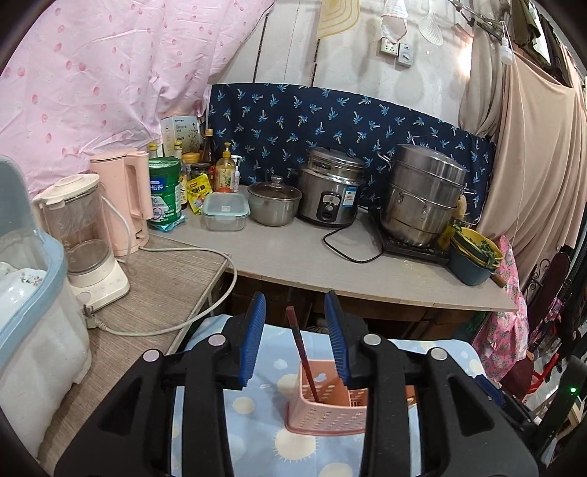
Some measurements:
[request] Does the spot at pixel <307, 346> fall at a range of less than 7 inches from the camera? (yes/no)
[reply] No
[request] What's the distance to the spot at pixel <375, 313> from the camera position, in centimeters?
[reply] I'd say 69 centimeters.
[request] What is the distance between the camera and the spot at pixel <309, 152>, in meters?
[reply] About 0.75 meters.
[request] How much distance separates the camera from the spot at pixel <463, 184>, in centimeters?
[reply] 60 centimeters from the camera.
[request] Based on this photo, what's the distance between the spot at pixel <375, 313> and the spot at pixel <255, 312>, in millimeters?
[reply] It comes to 688 millimeters.
